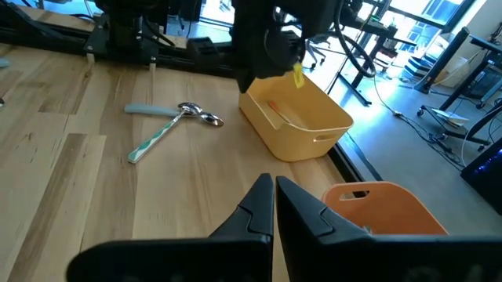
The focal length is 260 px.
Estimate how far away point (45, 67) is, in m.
0.415
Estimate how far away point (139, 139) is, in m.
0.359
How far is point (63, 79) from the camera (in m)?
0.406
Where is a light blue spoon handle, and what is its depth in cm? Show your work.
Location: (133, 108)
Opposite edges: (125, 107), (178, 112)
Span in pixels = sqrt((178 - 125)^2 + (112 - 107)^2) = 53 px
True span ≈ 8.1 cm
Distance = focal length * true span / span in pixels = 260 * 8.1 / 53 = 39.7 cm
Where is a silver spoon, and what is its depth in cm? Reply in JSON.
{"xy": [190, 110], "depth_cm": 43.5}
